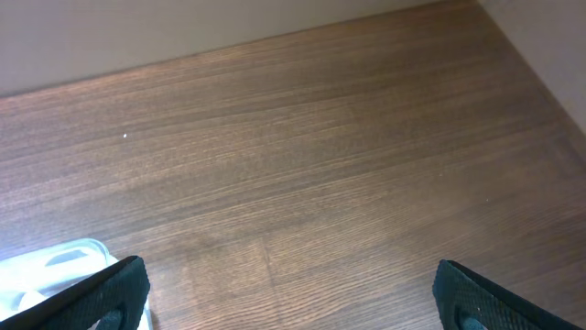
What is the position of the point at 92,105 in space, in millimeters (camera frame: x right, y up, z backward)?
(-267, 78, -397)

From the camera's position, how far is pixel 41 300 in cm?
29.1

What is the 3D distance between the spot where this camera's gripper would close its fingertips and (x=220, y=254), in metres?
0.261

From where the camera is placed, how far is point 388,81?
1.467ft

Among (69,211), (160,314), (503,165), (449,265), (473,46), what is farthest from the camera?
(473,46)

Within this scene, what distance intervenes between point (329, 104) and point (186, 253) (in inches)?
10.60

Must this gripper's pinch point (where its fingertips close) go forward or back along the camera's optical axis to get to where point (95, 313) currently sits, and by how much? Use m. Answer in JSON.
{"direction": "back", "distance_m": 0.024}

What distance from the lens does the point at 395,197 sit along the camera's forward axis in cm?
37.5

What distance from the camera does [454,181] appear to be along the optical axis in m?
0.390

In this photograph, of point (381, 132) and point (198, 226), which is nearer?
point (198, 226)

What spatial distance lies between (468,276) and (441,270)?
13 millimetres

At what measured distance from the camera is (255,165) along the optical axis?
0.380m

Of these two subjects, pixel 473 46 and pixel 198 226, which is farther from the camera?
pixel 473 46

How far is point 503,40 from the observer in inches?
19.59

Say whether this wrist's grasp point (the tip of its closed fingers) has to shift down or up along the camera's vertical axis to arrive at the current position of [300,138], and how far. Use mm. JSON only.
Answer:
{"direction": "up", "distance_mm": 68}

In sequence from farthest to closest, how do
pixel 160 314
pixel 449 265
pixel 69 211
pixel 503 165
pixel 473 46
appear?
pixel 473 46 > pixel 503 165 > pixel 69 211 > pixel 160 314 > pixel 449 265

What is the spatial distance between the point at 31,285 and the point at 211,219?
0.572 ft

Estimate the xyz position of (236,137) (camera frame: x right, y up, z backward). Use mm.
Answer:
(-71, 35, -394)

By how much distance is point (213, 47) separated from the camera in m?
0.444

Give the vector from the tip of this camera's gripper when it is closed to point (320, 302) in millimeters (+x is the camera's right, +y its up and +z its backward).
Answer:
(33, -116, -227)

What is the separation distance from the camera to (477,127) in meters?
0.426

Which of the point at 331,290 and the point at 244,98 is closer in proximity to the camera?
the point at 331,290

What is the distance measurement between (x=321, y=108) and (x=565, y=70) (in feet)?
1.210

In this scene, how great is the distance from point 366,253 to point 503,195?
0.204 m

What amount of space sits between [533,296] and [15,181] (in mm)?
623

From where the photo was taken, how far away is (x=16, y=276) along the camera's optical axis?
0.830 ft

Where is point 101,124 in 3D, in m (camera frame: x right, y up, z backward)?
(-0.249, 0.052, -0.388)
